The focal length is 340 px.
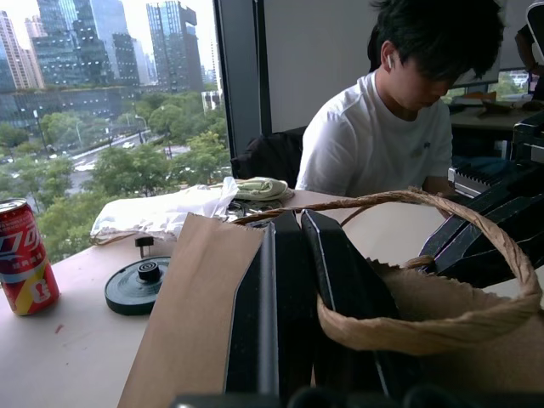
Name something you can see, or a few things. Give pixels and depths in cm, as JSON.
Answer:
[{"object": "seated person", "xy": [382, 128], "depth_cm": 83.4}]

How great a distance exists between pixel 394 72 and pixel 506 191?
2.360 ft

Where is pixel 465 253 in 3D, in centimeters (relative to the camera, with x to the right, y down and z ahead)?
(6.8, 1.6, 11.8)

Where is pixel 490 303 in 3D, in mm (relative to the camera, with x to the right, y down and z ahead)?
(51, 22, 78)

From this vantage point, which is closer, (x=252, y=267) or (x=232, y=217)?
(x=252, y=267)

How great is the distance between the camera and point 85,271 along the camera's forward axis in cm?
50.5

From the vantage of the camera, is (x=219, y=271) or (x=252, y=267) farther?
(x=219, y=271)

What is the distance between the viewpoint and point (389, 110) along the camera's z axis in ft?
2.720

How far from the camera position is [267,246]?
0.074 meters

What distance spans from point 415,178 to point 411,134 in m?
0.116

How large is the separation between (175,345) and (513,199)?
0.444 feet

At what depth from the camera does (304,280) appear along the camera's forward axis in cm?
6.5

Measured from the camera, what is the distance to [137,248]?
56.8 centimetres

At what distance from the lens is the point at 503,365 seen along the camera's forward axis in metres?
0.071

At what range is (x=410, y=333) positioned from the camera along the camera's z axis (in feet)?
0.198

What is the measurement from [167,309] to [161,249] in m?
0.466

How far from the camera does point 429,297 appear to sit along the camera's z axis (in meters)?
0.081

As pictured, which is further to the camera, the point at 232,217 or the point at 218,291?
the point at 232,217
